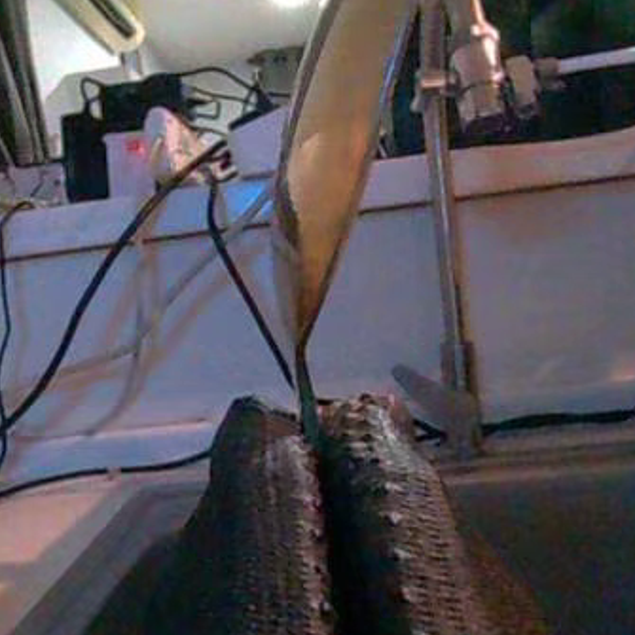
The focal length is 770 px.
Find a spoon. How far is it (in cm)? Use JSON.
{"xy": [344, 110], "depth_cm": 9.8}
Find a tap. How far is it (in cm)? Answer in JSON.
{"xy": [442, 175], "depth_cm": 53.9}
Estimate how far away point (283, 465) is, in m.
0.079
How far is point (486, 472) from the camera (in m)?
0.534
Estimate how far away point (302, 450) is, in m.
0.085
